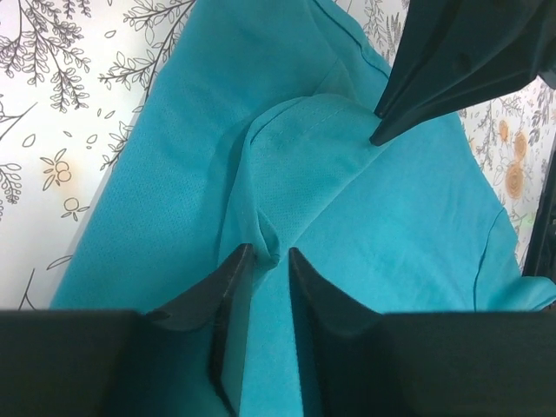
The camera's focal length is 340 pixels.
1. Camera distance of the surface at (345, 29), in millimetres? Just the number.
223
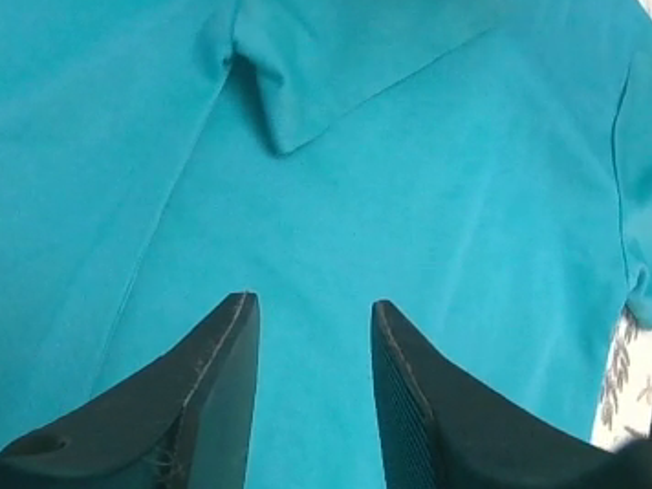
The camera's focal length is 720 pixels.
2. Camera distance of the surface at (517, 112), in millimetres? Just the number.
356
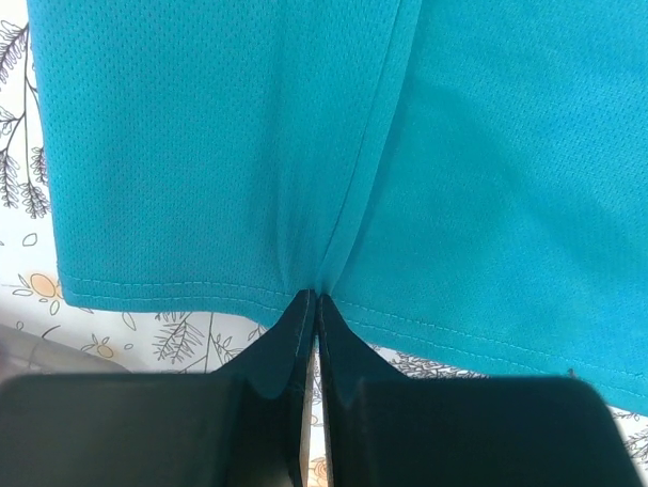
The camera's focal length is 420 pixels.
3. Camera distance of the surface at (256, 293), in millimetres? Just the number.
157
